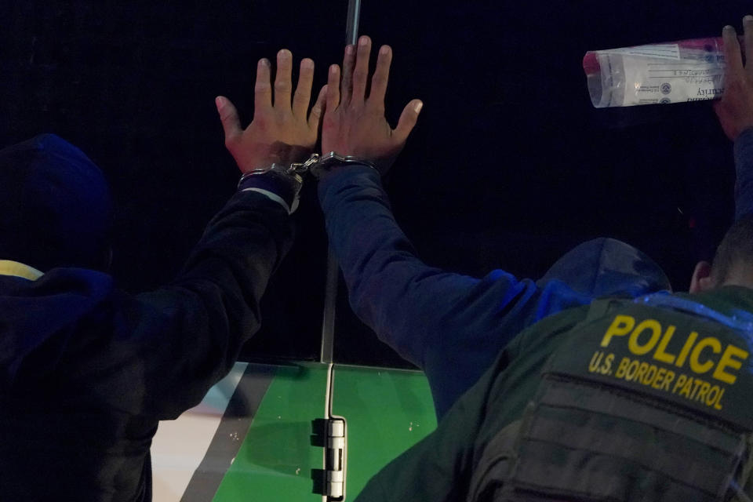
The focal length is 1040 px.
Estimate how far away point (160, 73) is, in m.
1.574
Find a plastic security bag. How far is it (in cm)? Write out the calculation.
Location: (656, 73)
Endpoints: (587, 81), (724, 67)
Span in pixels = √((724 − 587)² + (81 − 67)²) = 138 px
True span ≈ 20.0 cm
Depth = focal length × true span / span in pixels = 1040 × 20.0 / 138 = 150.7 cm
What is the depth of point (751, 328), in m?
1.093
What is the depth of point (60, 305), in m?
1.246
